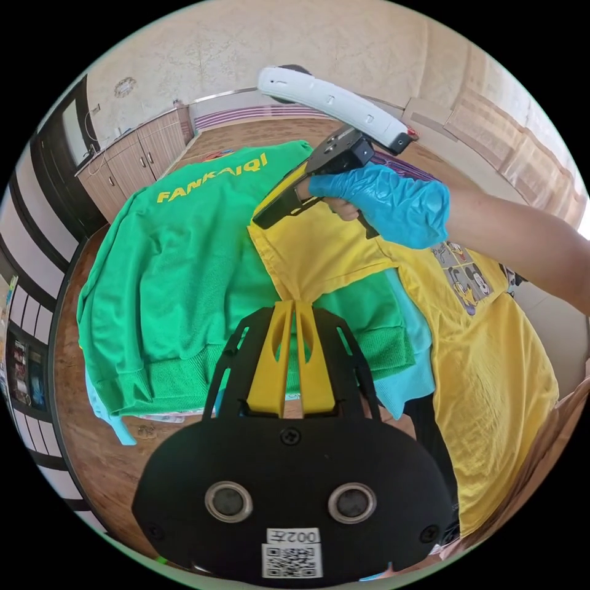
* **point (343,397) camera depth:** 0.06m
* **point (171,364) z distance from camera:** 0.22m
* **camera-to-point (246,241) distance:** 0.31m
